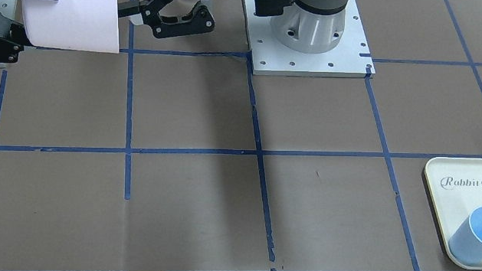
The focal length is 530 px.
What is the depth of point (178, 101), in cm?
103.6
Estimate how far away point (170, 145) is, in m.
0.985
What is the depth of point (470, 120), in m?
1.043
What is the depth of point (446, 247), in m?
0.891
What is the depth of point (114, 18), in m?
0.478
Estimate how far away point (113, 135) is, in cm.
98.9
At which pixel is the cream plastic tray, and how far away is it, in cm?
(459, 187), 96.1 cm
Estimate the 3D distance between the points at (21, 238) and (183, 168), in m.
0.303
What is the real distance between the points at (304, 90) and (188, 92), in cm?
23.2
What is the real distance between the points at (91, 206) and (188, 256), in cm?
18.7
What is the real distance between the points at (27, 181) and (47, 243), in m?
0.128
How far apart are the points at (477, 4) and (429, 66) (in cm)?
25.7
